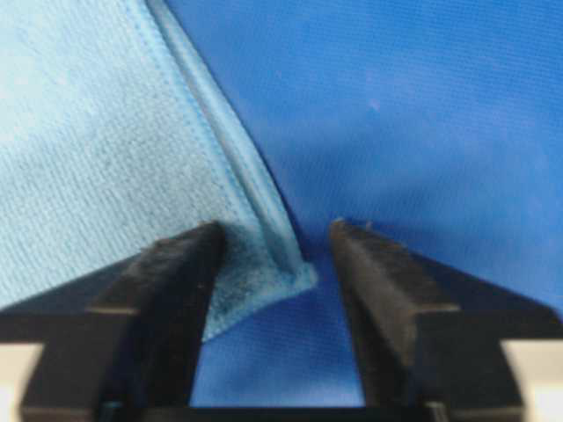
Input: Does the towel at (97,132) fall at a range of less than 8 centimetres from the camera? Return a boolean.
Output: false
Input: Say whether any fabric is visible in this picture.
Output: Yes, there is fabric.
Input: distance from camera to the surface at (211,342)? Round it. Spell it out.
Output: sixteen centimetres
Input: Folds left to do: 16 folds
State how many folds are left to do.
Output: There are 16 folds left to do.
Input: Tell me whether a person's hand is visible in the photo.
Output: No, none is visible.
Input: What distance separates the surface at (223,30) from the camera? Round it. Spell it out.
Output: sixteen centimetres
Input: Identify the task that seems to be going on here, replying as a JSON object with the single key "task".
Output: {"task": "handling or folding cloth"}
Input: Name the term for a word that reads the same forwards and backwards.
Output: A word that reads the same in both directions is called a palindrome.
